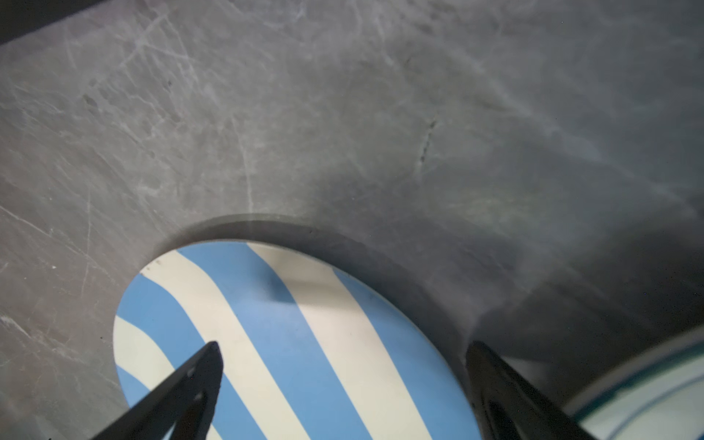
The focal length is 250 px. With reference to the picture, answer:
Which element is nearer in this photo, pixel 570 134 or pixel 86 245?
pixel 570 134

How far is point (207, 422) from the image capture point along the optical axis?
3.33 inches

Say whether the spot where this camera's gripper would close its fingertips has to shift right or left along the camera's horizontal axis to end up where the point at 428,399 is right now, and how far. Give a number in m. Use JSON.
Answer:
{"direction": "right", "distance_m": 0.036}

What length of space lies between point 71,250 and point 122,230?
0.163 feet

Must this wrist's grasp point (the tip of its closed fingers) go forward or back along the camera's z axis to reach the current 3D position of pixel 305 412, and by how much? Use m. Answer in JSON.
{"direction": "forward", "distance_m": 0.038}

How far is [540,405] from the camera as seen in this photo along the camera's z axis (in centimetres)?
6.5

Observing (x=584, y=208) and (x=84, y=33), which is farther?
(x=84, y=33)

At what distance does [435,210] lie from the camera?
9.2 centimetres

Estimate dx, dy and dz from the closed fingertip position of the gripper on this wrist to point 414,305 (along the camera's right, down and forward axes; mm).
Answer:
(29, -15, 10)

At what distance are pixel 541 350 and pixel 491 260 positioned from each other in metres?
0.041

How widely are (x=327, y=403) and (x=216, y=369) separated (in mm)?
65

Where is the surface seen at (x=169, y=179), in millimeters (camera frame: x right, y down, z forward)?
(-83, -16, 118)

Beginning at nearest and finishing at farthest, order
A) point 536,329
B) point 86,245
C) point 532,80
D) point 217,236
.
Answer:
point 532,80 < point 536,329 < point 217,236 < point 86,245

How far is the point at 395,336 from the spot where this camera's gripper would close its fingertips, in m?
0.023

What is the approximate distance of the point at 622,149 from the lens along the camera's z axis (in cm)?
7.4

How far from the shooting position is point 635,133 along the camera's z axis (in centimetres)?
7.3

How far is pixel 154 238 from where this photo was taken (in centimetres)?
13.1

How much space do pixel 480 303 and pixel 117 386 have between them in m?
0.252

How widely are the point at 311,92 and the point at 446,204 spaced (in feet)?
0.206

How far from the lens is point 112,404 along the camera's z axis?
0.627 feet

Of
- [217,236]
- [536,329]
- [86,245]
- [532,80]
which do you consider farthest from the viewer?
[86,245]

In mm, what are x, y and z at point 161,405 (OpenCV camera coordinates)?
(-48, 46, 64)

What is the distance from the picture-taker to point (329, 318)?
0.110 metres

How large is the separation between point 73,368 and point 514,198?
1.014 ft

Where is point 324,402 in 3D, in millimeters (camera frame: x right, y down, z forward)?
(-10, 90, 127)

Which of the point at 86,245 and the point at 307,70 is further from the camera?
the point at 86,245

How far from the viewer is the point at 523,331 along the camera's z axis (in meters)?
0.097
